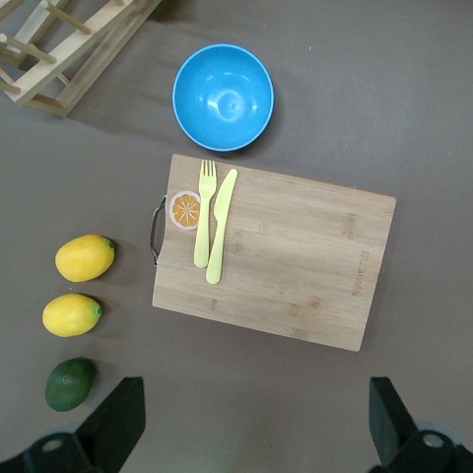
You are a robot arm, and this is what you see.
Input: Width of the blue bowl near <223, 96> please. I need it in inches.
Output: It's about 5.2 in across.
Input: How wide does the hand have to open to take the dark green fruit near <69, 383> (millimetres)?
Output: About 63 mm.
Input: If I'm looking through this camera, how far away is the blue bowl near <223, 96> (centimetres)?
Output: Approximately 53.2 cm.
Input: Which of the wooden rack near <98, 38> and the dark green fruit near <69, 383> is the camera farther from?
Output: The dark green fruit sits farther back.
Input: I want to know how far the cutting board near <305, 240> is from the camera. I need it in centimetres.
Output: Looks like 55.6 cm.
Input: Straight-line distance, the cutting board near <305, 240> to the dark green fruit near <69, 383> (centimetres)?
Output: They're about 42.5 cm apart.
